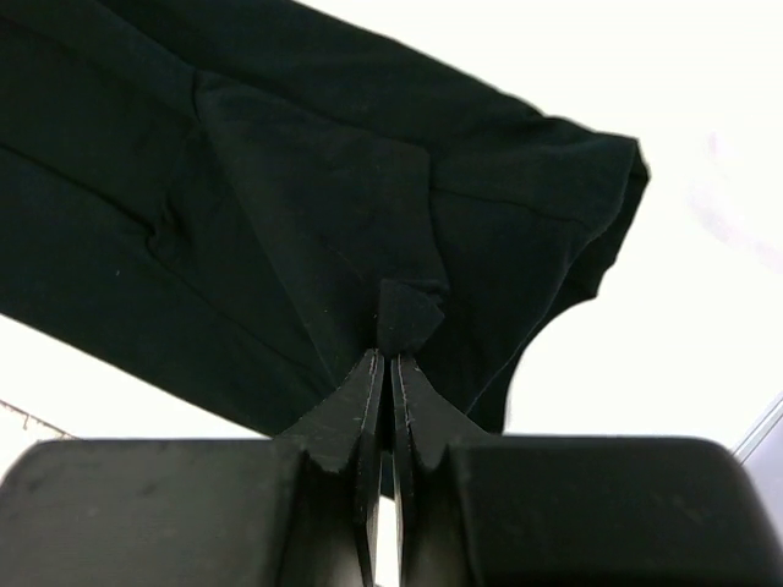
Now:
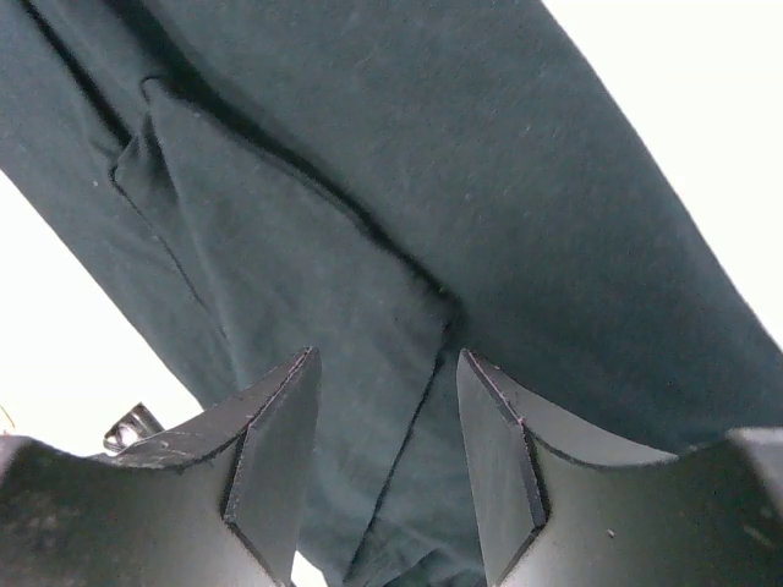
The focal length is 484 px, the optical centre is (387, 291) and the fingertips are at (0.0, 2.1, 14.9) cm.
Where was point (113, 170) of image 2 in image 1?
[146, 240]
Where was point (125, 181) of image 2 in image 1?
[160, 242]
